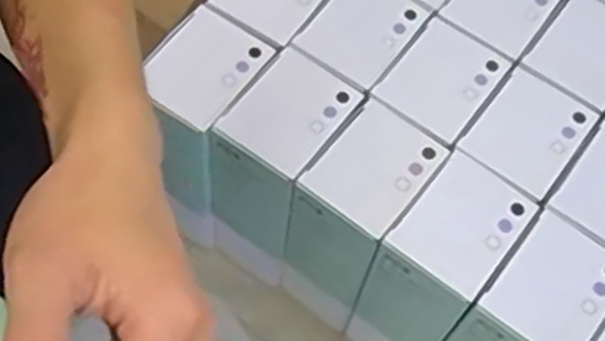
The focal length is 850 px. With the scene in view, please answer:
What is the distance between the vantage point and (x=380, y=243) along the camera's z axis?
0.50 m

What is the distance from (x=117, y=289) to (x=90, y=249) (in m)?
0.02

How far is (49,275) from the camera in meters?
0.29

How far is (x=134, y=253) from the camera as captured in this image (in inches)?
11.98

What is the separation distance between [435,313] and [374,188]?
87 mm

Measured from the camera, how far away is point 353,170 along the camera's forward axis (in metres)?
0.52

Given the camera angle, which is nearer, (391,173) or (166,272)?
(166,272)

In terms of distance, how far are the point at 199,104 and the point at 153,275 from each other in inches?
10.08

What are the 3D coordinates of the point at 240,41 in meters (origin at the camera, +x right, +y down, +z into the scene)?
(-0.041, -0.085, 0.559)

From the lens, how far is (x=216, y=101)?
54.5cm

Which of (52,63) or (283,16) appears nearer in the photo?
(52,63)

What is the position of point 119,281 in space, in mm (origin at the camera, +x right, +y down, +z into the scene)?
(-64, 39, 294)

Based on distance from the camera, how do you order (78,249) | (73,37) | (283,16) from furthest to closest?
(283,16) → (73,37) → (78,249)

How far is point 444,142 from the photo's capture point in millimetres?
528

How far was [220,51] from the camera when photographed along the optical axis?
557mm

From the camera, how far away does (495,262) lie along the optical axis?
494 mm

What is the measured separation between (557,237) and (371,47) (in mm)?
173

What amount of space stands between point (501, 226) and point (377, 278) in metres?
0.09

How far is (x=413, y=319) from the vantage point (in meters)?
0.55

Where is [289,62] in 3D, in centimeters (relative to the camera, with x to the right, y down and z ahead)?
(-0.9, -7.0, 55.3)

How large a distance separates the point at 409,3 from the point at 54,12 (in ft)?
0.95

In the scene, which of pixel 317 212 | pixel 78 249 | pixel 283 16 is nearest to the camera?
pixel 78 249

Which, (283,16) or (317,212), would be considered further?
(283,16)
